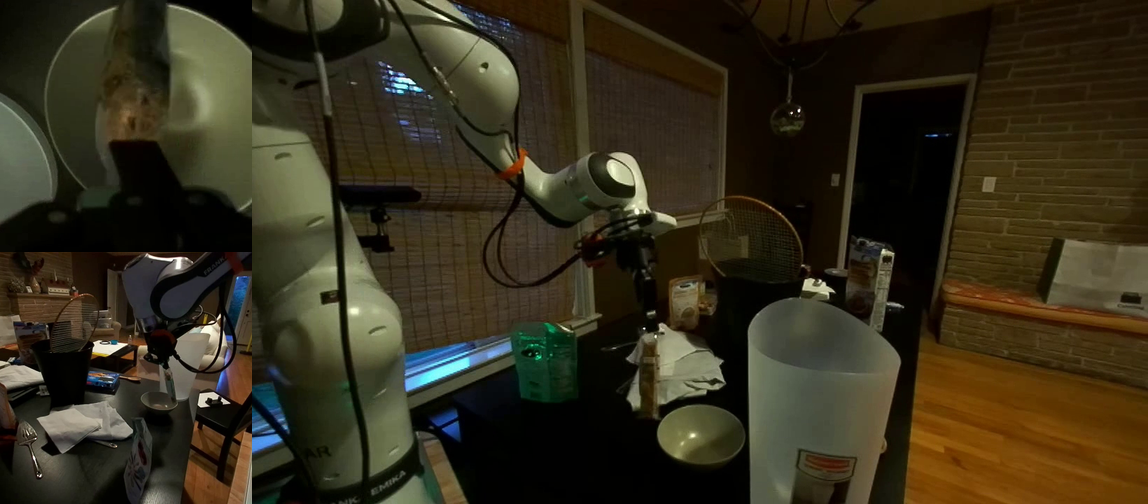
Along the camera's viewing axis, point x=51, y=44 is 0.468 m out.
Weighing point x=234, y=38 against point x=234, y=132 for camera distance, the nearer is point x=234, y=38.
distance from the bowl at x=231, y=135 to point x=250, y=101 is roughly 0.037 m
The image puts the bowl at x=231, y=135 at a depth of 0.418 m.
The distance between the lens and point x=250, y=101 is 0.391 m.
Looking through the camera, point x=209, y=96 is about 0.422 m away.
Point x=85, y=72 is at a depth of 0.426 m.
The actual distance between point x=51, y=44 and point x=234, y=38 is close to 0.173 m.
